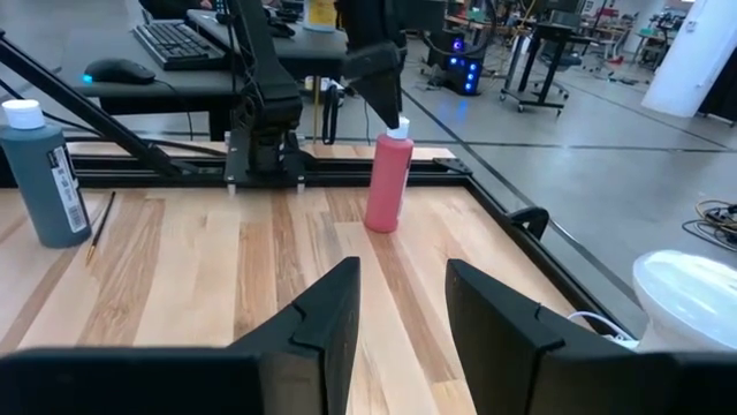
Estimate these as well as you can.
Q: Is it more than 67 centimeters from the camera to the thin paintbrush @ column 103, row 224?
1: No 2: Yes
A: 1
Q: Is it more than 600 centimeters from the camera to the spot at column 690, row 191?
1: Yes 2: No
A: 2
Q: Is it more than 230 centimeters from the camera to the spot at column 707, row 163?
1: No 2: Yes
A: 2
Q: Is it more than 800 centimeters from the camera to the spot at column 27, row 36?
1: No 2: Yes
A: 1
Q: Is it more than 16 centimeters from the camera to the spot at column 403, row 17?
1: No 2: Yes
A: 2
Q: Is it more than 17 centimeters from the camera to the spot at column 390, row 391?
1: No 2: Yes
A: 2
